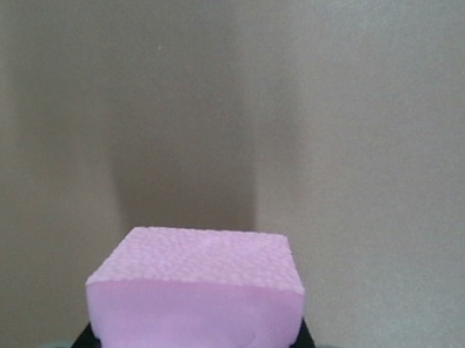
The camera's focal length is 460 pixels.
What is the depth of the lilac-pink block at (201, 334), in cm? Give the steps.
True span ≈ 5.5 cm
Edge pixels: (95, 334), (296, 334)
Span in pixels = 296 - 95 = 201 px
Depth = focal length * true span / span in pixels = 460 * 5.5 / 201 = 12.6 cm
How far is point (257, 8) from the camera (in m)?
0.23
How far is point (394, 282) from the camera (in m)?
0.22
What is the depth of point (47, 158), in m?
0.24
